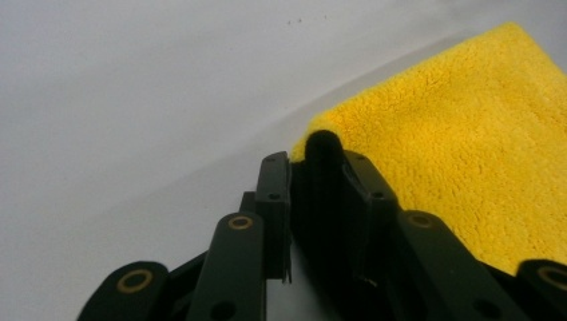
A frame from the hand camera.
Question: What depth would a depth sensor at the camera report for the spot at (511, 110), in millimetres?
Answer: 119

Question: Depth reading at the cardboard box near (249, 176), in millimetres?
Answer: not in view

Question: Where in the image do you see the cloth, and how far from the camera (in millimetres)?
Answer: (468, 154), 105 mm

